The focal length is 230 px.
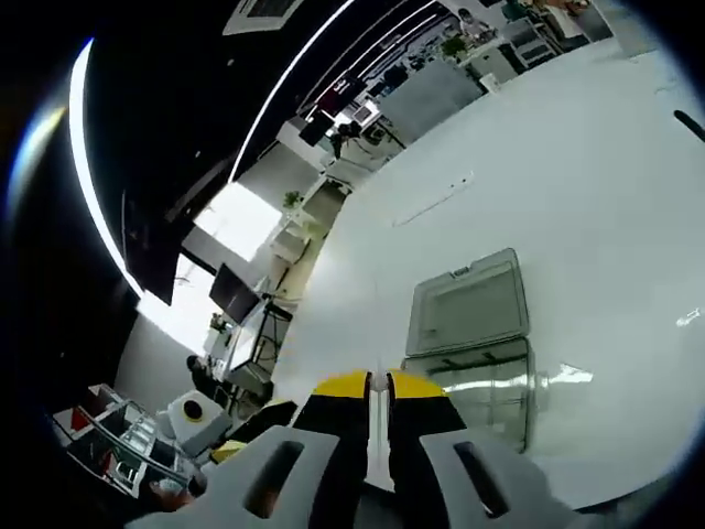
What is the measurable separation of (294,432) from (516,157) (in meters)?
0.548

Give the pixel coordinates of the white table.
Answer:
[595,198]

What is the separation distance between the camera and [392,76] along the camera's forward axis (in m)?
1.576

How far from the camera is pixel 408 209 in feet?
2.046

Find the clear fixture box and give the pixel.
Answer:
(476, 375)

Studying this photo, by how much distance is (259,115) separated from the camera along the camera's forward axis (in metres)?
3.269

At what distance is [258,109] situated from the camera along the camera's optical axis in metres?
3.190

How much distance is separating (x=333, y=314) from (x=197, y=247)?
4637mm

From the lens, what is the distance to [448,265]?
38.9 centimetres

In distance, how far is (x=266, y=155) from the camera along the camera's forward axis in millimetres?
5151

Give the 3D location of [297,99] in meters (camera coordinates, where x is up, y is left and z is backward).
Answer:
(3.989, 1.740, -4.228)

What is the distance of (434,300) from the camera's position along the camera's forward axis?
0.332m

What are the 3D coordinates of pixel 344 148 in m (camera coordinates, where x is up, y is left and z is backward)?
(1.131, 0.257, -1.971)

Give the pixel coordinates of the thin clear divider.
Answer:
(378, 441)

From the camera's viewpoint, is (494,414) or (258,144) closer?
(494,414)

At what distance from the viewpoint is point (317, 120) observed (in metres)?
3.353

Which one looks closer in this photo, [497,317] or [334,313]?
[497,317]

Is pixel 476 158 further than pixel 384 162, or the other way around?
pixel 384 162

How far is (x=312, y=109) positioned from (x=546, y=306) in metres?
6.598

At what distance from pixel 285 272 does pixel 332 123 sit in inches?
125.02
